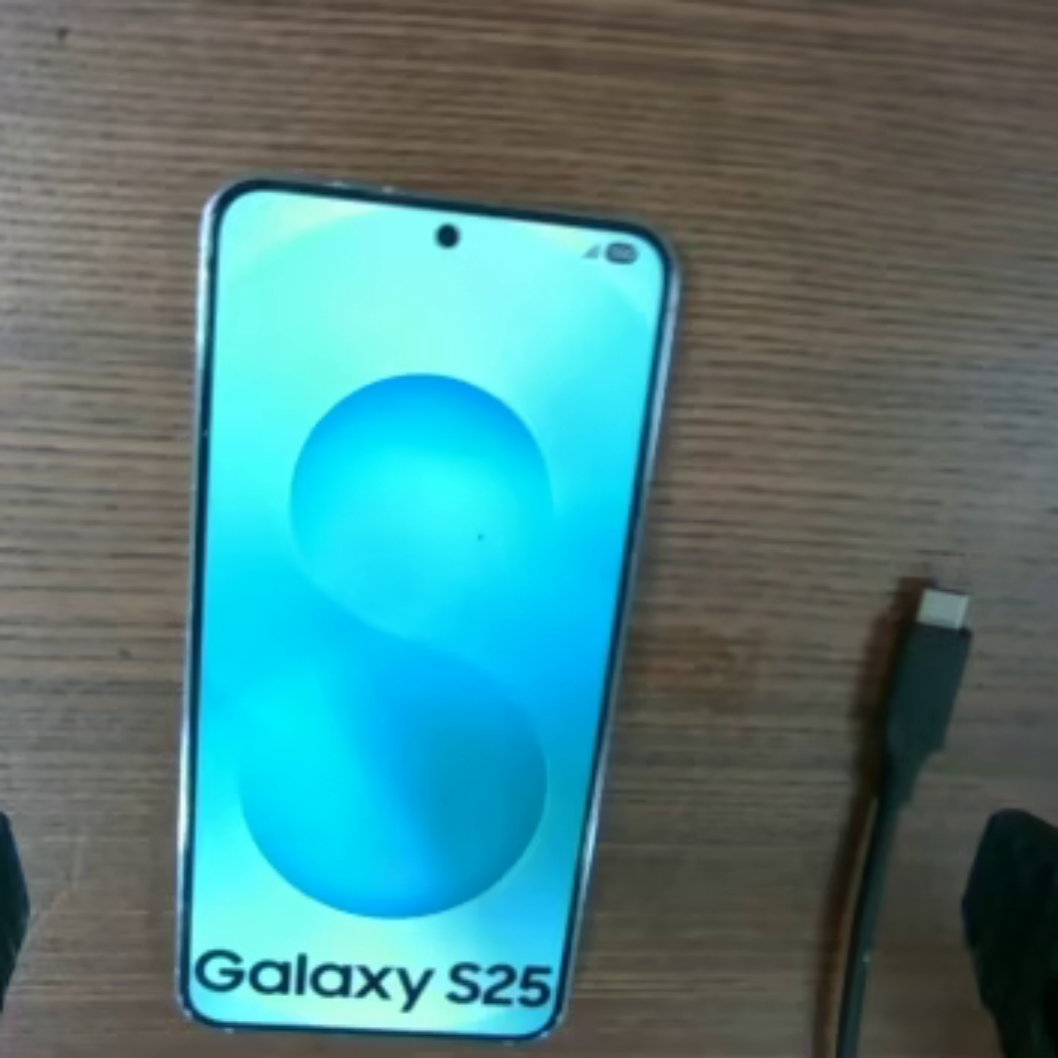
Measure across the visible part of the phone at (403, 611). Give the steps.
Physical span ≈ 6.9 cm
Edges: (194, 601), (623, 622)
Span in pixels = √((623 − 194)² + (622 − 601)²) = 430 px
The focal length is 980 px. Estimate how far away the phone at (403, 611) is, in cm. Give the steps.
Depth = focal length × physical span ÷ span in pixels = 980 × 6.9 ÷ 430 = 15.7 cm
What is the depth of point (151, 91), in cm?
14.2
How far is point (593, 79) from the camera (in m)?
0.15
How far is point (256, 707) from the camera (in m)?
0.16
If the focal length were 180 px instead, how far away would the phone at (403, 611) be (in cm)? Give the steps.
Depth = focal length × physical span ÷ span in pixels = 180 × 6.9 ÷ 430 = 2.9 cm
